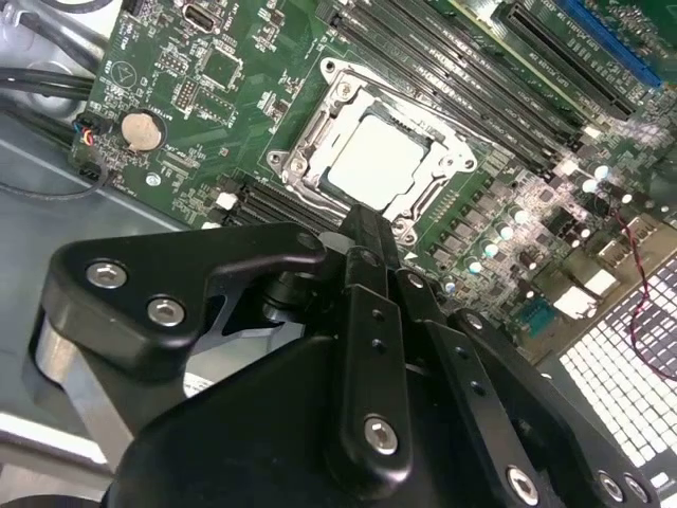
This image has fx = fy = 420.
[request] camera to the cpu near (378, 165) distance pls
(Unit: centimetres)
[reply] 23.1 centimetres
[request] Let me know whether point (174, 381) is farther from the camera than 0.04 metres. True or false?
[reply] true
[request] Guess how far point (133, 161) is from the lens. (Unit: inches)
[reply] 9.1 inches
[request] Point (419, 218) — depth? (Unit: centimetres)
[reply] 25.4 centimetres
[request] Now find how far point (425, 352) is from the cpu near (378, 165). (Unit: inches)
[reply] 6.0 inches
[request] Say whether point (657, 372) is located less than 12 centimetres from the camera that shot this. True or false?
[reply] false
